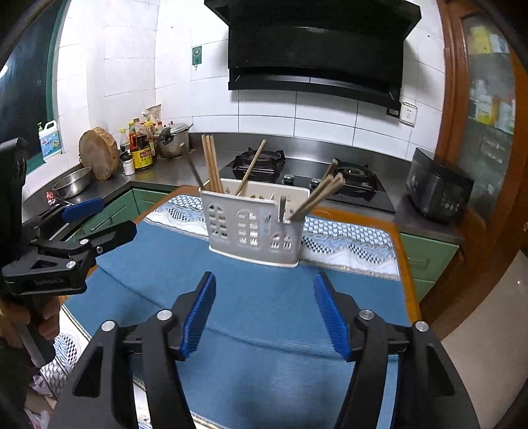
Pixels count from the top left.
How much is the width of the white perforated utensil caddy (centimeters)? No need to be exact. 18 cm
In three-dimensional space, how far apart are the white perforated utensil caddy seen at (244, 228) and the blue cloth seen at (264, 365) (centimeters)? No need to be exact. 23 cm
